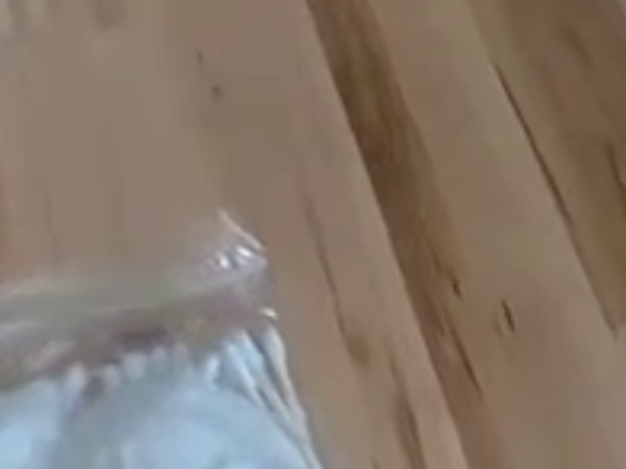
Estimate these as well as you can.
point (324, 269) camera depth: 25cm
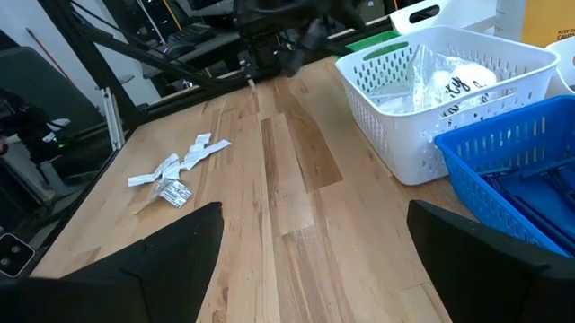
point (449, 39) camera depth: 36cm
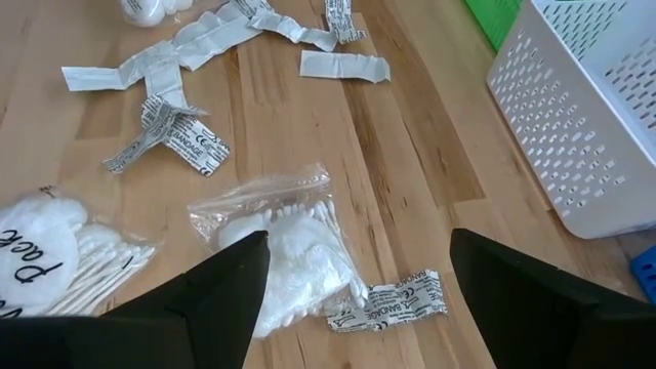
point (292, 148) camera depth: 26cm
